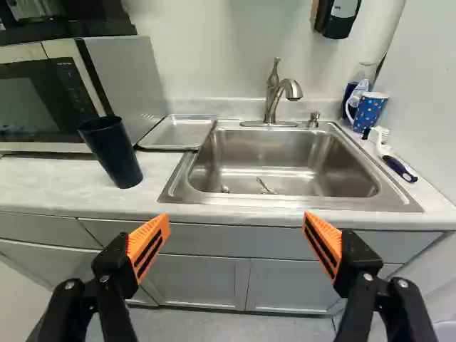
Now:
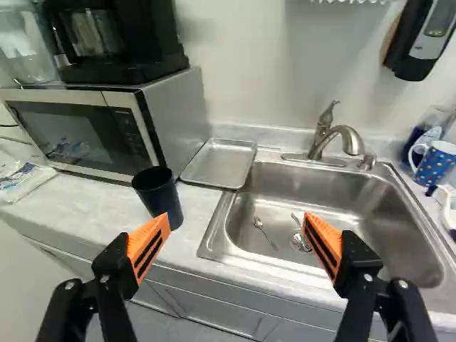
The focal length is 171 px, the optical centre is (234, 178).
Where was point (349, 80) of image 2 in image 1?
[289, 46]
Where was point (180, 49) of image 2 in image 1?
[126, 17]
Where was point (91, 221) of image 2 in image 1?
[39, 191]
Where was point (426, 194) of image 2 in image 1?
[362, 138]
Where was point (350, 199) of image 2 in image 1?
[304, 157]
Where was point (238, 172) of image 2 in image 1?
[197, 135]
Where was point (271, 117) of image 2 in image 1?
[226, 89]
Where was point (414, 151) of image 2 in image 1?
[349, 104]
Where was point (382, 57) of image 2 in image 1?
[313, 22]
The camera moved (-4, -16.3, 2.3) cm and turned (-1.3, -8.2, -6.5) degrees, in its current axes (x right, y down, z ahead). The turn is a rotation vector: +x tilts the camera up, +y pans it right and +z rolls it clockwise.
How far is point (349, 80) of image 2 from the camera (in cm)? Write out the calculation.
In image 1: (289, 46)
Lens distortion: small
With the camera's turn undone = (289, 46) rotated by (1.3, 8.2, 6.5) degrees = (335, 40)
Parallax in y = 40 - 80 = -40 px
Pixels from centre = 40 - 178 = -138 px
Depth = (focal length · move down - pixels from centre · move ahead) / parallax = (171 · (-16.3) - (-138) · 2.3) / (-40) = (-2787.3 - (-317.4)) / (-40) = -2469.9 / (-40) = 61.7 cm
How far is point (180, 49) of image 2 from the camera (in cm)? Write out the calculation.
In image 1: (126, 17)
Lens distortion: too large to triangulate
Depth ≈ 55.2 cm
